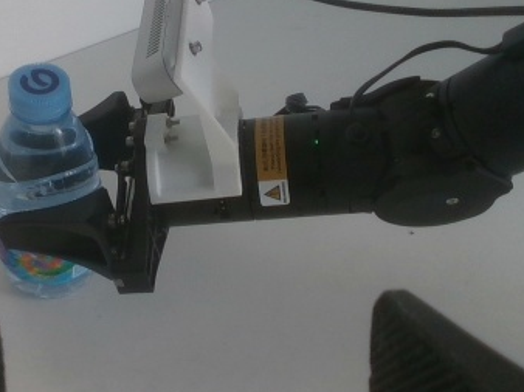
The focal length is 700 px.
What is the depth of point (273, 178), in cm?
35.2
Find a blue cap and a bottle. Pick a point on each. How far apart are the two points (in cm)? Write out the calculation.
Blue cap: pixel (37, 82), depth ≈ 38.0 cm
Bottle: pixel (44, 161), depth ≈ 38.6 cm
Difference in the image plane ≈ 4.3 cm
Depth difference = 38.6 - 38.0 = 0.6 cm
Total distance = √(difference in the image plane² + depth difference²) = √(4.3² + 0.6²) = 4.3 cm
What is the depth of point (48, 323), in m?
0.447
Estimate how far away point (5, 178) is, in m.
0.394
